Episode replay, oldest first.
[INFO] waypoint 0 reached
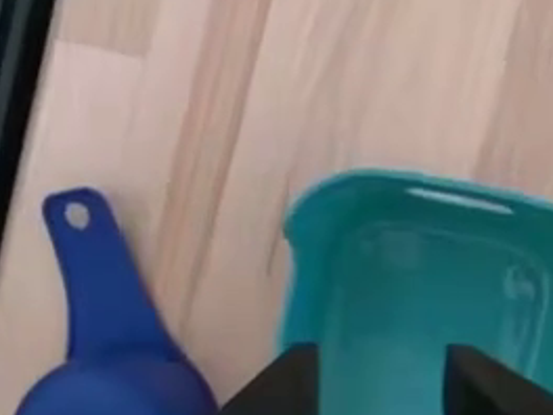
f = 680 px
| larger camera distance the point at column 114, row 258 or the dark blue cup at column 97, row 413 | The point at column 114, row 258 |
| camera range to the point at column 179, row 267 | 0.291 m |
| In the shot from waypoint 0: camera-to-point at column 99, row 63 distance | 0.301 m |
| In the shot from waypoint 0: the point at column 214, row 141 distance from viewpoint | 0.287 m |
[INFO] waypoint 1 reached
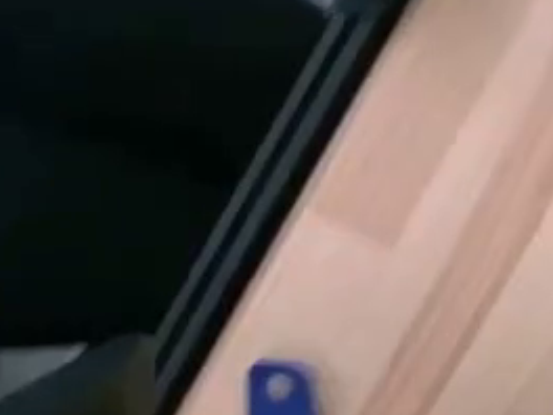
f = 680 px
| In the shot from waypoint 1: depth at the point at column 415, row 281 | 0.274 m |
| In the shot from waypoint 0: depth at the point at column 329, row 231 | 0.249 m |
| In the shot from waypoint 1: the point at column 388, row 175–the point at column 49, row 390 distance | 0.224 m |
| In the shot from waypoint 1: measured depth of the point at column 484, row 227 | 0.267 m |
